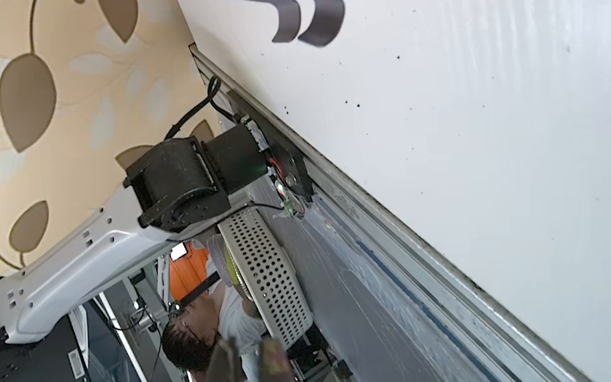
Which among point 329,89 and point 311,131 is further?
point 311,131

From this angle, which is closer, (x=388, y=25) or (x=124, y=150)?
(x=388, y=25)

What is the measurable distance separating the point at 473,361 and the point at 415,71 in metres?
0.185

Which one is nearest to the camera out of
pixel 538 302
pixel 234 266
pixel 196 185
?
pixel 538 302

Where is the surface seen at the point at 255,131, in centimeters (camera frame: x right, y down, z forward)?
(-5.8, -6.4, 48.0)

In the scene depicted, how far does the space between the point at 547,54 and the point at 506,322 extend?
14.2cm

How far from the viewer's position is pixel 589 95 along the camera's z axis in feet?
0.421

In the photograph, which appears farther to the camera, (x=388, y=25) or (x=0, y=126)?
(x=0, y=126)

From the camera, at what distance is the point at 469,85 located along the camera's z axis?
0.540 feet

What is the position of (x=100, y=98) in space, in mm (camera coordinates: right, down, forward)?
(-351, -148, 692)

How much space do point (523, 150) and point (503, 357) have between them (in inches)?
5.44

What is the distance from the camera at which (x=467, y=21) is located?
14.8 centimetres

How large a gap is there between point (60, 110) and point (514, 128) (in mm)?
708

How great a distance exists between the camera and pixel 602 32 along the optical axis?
11.5 cm

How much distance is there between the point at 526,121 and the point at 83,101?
0.702 metres

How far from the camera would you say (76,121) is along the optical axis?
693mm

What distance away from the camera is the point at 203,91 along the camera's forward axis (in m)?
0.780

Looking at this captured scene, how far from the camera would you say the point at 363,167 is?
0.296m

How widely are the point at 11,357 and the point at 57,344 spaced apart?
0.170ft

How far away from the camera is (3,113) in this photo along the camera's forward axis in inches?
24.80

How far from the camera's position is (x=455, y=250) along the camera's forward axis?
0.811 feet

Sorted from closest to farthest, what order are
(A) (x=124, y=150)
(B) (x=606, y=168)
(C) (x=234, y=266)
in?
(B) (x=606, y=168)
(A) (x=124, y=150)
(C) (x=234, y=266)

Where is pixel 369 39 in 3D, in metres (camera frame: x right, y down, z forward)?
(0.029, -0.067, 0.203)
